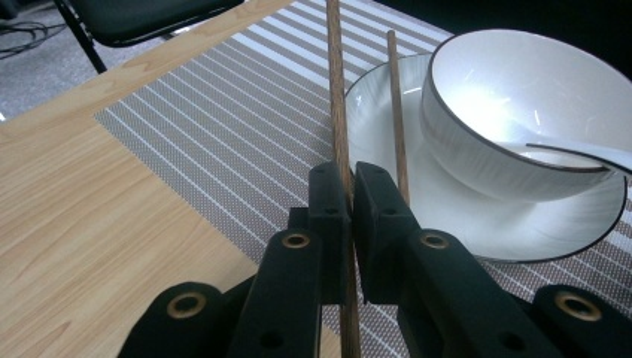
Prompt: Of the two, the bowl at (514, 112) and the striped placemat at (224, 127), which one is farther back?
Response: striped placemat

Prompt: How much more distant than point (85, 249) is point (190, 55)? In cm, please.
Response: 11.7

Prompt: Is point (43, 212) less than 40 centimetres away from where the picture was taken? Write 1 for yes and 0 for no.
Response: 1

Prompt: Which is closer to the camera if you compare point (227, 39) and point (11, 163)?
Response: point (11, 163)

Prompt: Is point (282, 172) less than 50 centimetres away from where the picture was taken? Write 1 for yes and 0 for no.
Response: 1

